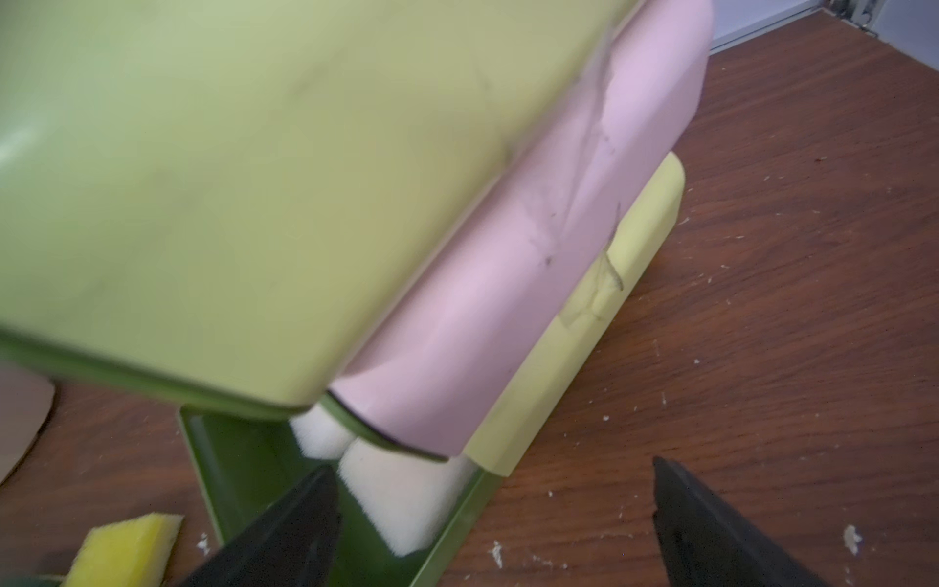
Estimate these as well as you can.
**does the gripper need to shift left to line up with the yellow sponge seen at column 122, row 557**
Yep

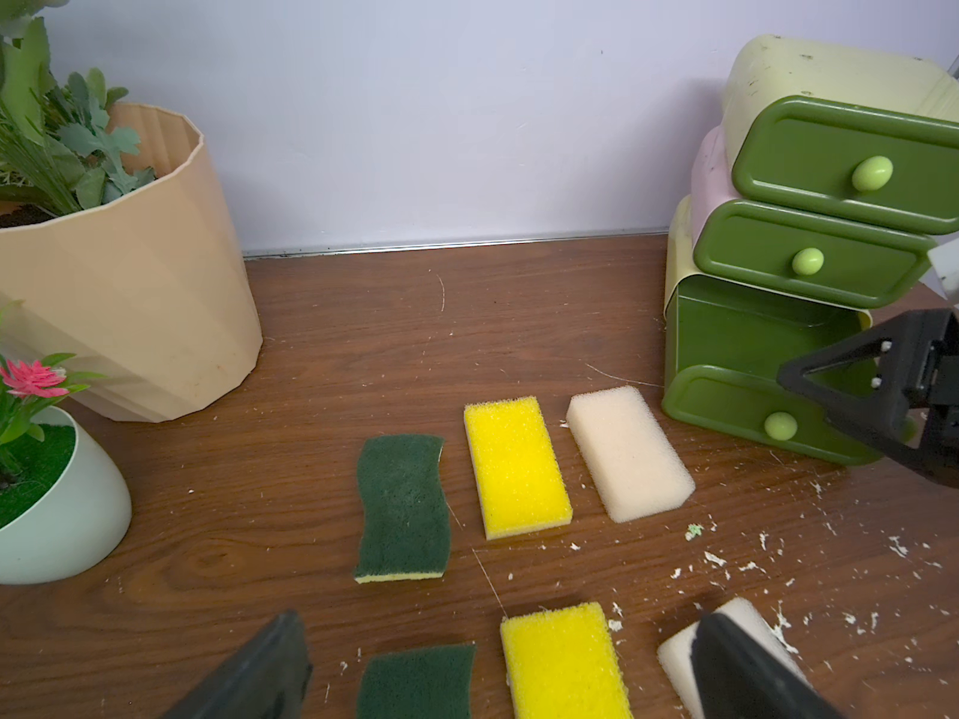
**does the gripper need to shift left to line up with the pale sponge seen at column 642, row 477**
Nope

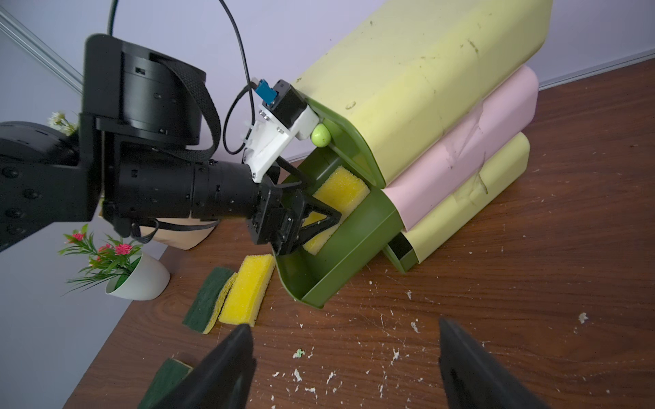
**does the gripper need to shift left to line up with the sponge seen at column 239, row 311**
Yep

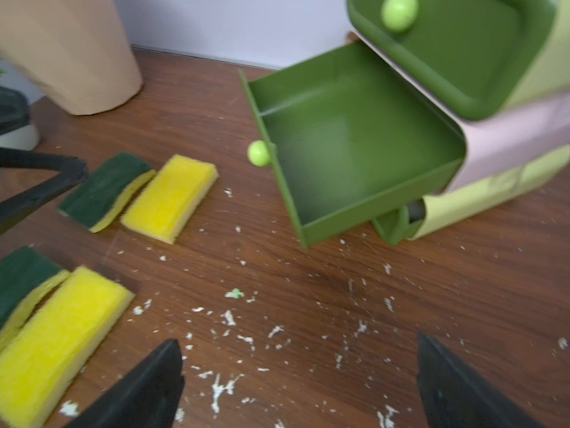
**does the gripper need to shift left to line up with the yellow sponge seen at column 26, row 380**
Yep

